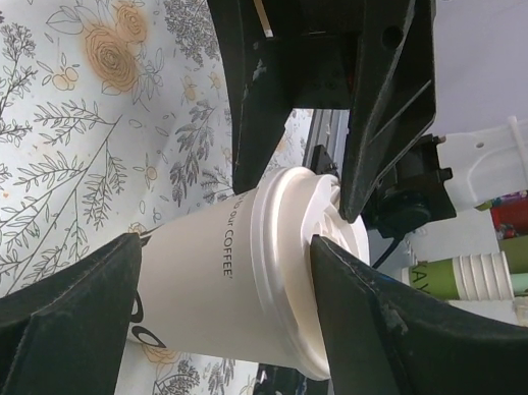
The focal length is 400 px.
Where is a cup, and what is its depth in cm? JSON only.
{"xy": [225, 286], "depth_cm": 15.4}
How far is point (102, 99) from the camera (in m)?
0.240
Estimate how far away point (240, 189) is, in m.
0.215
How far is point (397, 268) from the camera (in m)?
0.791
